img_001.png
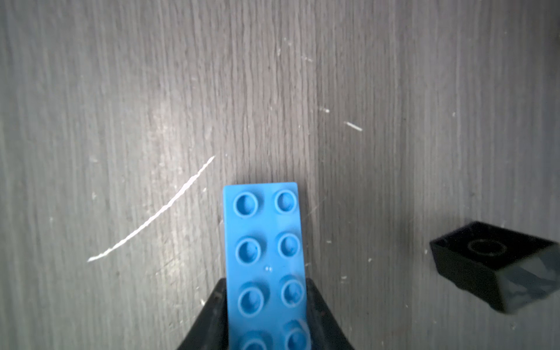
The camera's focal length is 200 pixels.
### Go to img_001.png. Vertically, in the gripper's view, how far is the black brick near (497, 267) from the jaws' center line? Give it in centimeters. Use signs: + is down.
-1.6

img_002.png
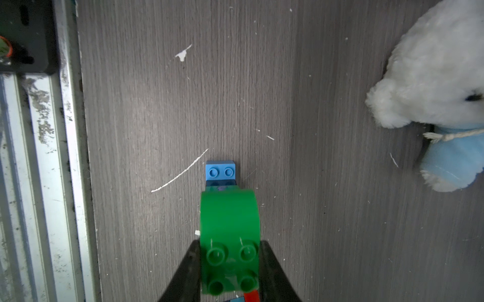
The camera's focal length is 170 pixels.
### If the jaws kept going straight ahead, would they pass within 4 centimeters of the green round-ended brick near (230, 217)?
yes

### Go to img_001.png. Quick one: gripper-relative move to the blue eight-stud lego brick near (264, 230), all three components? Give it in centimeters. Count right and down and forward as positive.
-0.3, -3.5, -0.1

